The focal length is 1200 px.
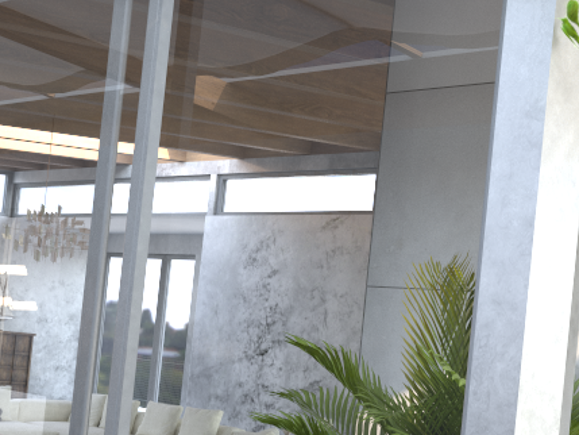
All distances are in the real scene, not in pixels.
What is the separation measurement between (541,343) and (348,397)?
2.21ft

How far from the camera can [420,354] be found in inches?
131

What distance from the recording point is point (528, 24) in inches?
123

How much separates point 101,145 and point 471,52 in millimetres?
1568

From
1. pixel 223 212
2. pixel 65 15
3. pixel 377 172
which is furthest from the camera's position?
pixel 65 15

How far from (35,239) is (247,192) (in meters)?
1.08

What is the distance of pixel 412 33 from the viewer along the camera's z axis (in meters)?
3.52

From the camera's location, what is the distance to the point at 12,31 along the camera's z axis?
16.1 feet

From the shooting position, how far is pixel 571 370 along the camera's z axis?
3.17 m

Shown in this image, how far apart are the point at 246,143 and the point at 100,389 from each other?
1016 mm

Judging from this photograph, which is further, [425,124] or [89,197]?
[89,197]

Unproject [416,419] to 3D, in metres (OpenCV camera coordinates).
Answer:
(0.35, 0.56, 3.29)

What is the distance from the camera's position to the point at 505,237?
3.07 m

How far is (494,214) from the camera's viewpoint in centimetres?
310

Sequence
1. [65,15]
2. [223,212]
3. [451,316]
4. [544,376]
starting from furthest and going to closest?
[65,15] → [223,212] → [451,316] → [544,376]

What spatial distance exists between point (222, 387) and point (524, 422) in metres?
1.19

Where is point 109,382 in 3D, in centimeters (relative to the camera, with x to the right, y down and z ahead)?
(-62, 57, 412)

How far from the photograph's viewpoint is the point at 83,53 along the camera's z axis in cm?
453

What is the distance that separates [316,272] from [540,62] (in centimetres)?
97

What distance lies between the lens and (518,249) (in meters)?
3.03

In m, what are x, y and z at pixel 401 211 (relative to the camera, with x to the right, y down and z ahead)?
(0.32, -0.02, 3.44)

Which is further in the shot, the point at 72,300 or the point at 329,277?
the point at 72,300

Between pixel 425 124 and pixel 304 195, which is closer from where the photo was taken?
pixel 425 124
